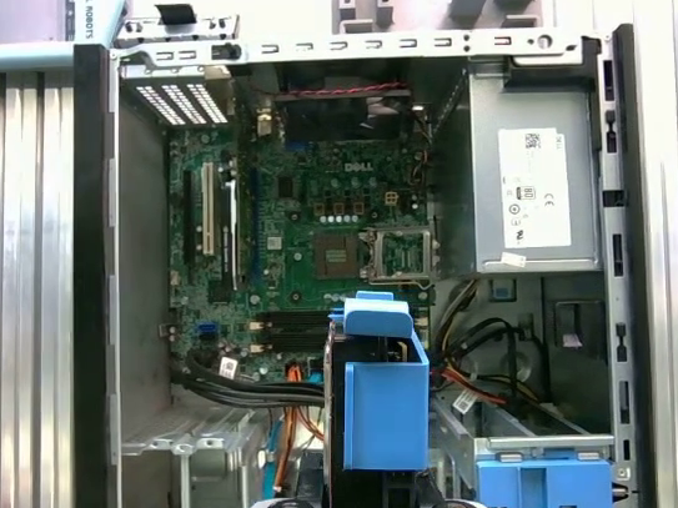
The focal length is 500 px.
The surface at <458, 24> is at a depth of 49 centimeters.
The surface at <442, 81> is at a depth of 36 centimeters.
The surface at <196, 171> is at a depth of 47 centimeters.
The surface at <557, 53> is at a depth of 32 centimeters.
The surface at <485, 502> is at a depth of 29 centimeters.
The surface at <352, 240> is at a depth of 46 centimeters.
